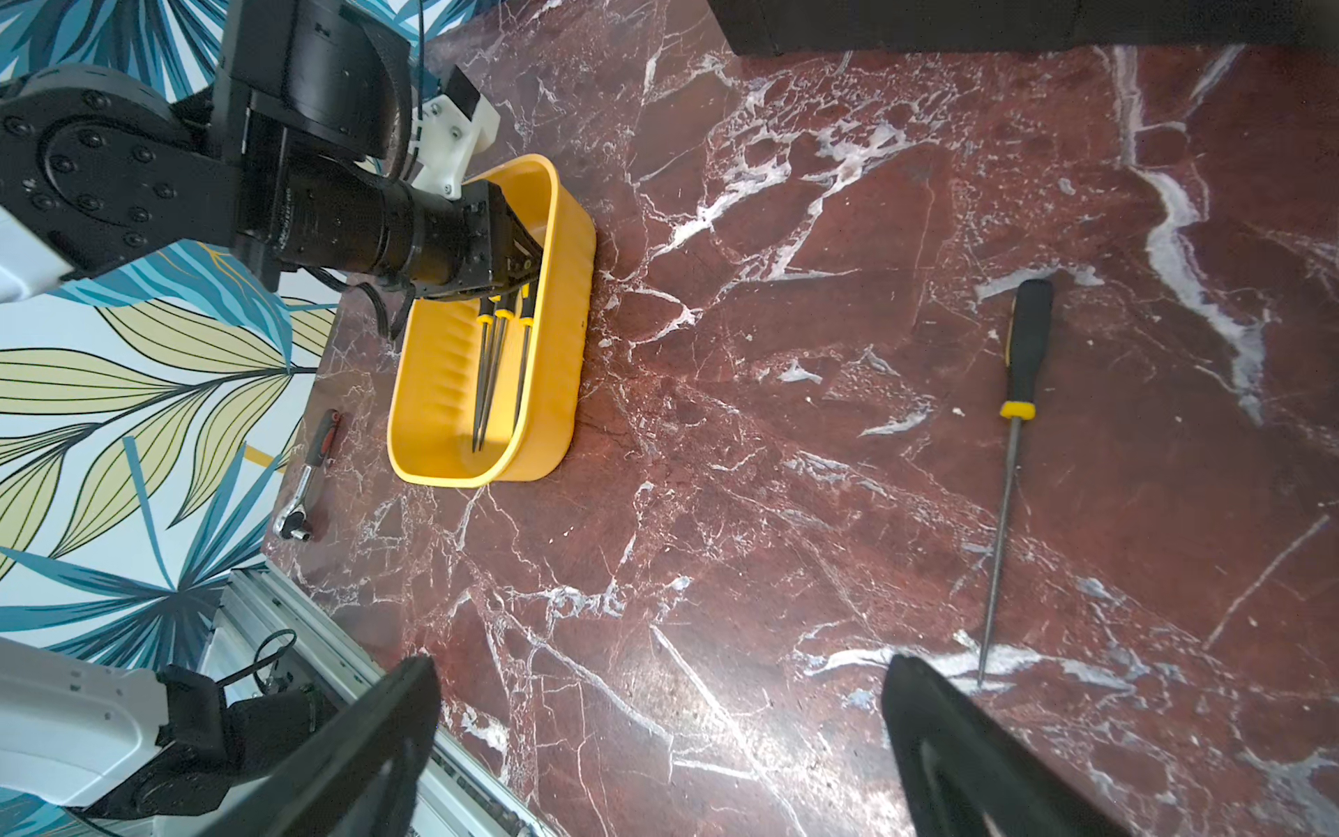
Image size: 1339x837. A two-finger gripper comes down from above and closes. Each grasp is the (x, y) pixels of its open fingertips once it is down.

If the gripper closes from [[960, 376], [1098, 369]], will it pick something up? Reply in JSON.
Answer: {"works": true}

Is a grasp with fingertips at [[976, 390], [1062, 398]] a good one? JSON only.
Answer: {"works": true}

